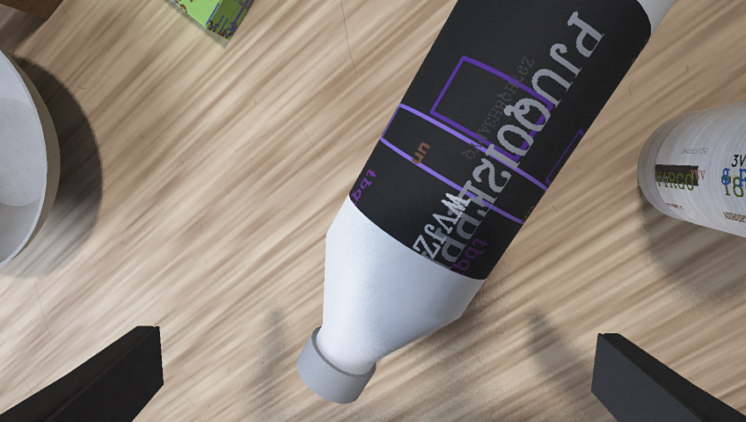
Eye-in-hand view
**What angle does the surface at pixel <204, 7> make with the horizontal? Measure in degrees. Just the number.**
0

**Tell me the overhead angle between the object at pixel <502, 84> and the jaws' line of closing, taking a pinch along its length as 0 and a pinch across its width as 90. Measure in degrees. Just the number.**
61

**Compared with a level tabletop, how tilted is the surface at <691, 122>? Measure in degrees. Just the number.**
90

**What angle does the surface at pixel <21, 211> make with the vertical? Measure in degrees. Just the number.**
54

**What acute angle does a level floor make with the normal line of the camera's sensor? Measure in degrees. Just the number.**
77

